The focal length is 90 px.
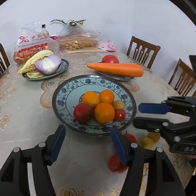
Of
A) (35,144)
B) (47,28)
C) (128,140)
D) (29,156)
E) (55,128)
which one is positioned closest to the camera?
(29,156)

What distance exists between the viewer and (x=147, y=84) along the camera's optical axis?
0.320 m

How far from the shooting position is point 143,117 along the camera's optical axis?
11.8cm

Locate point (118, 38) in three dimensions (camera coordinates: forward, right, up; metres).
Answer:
(1.173, 0.329, 0.896)

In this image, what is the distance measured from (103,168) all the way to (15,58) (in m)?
0.585

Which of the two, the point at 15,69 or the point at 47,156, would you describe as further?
the point at 15,69

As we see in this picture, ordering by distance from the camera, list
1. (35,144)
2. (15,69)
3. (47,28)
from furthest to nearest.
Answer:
1. (47,28)
2. (15,69)
3. (35,144)

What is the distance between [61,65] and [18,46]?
0.333 m

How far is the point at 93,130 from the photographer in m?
0.137

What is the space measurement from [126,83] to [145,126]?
20.7 cm

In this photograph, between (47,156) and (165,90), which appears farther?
(165,90)

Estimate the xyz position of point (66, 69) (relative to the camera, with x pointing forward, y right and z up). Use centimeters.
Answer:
(30.9, -11.1, 10.4)

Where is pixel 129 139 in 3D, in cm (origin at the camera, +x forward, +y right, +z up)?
(11.9, 4.8, -5.9)

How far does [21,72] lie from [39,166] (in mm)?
297

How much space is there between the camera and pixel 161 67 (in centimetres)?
95.1

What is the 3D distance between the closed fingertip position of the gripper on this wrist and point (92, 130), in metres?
0.015

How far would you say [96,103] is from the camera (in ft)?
0.526

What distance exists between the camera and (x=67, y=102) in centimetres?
18.4

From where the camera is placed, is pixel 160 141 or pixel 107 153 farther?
pixel 160 141

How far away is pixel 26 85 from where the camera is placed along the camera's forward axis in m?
0.218

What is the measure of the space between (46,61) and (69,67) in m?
0.100

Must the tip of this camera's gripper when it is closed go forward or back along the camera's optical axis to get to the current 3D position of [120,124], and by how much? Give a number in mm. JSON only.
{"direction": "forward", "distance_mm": 27}

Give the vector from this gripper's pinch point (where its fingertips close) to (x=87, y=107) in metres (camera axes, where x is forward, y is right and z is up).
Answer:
(0.017, -0.002, 0.027)

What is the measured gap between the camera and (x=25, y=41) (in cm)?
32.4

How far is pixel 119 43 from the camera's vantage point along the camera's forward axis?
1245 mm

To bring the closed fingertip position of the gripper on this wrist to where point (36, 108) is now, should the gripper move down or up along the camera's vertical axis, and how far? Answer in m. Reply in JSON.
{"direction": "up", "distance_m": 0.022}

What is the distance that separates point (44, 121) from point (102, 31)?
1.291 metres
